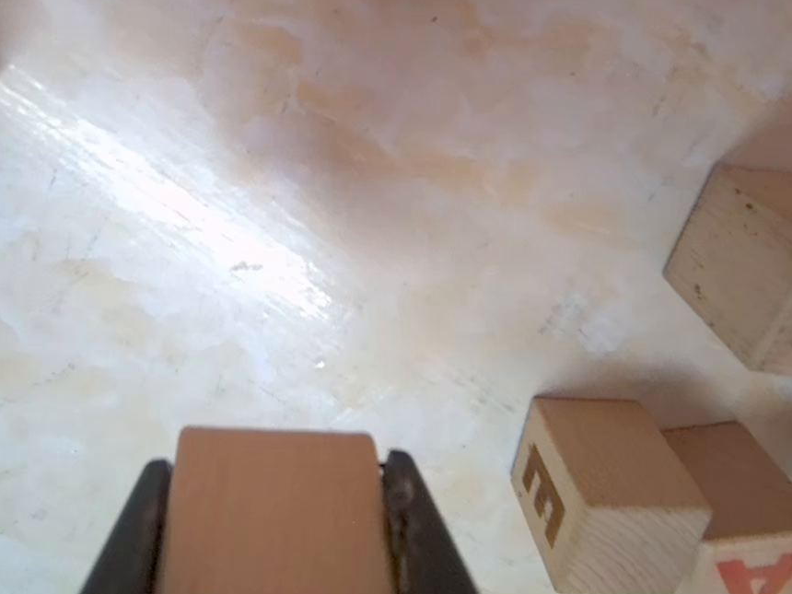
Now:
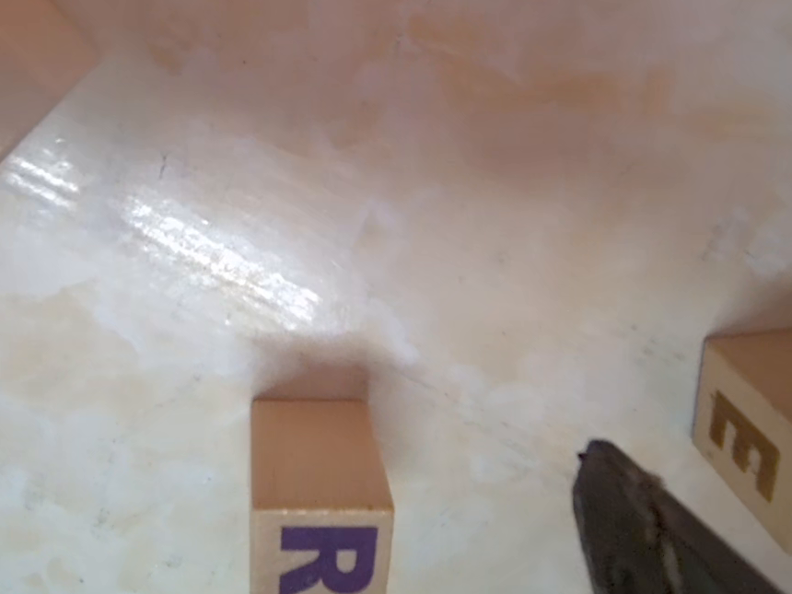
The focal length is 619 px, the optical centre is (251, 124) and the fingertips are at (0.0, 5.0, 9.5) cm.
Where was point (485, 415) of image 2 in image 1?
[331, 433]
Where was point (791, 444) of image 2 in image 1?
[574, 506]
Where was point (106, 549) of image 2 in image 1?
out of view
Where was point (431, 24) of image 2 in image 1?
[318, 91]
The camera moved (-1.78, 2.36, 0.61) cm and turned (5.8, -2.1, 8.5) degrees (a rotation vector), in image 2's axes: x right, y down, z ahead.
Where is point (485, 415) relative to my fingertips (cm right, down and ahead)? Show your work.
Match in image 1: (331, 433)
Lens distortion: small
With the camera's turn undone = (331, 433) rotated by (-5.8, 2.1, -8.5) degrees = (412, 500)
Parallax in y = 500 − 415 = 85 px
Pixels from centre = 500 − 124 = 376 px
Depth = (focal length × move down − pixels from centre × move ahead) ÷ parallax = (619 × 2.36 − 376 × 0.61) ÷ 85 = (1460.84 − 229.36) ÷ 85 = 1231.48 ÷ 85 = 14.5 cm
Right of the camera ≈ 5.5 cm
Down from the camera ≈ 6.4 cm
Offset = (right, down, depth) − fingertips = (5.5, 6.4, 14.5) − (0.0, 5.0, 9.5) = (5.5, 1.4, 5.0) cm
Between the fingers? no
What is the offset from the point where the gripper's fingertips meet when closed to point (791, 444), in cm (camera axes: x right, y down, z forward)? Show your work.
Match in image 1: (574, 506)
Lens distortion: small, but non-square pixels can throw off triangulation
Depth ≈ 12.5 cm
Right of the camera ≈ 11.0 cm
Down from the camera ≈ 6.1 cm
Offset = (right, down, depth) − fingertips = (11.0, 6.1, 12.5) − (0.0, 5.0, 9.5) = (11.0, 1.1, 3.0) cm
Between the fingers? no
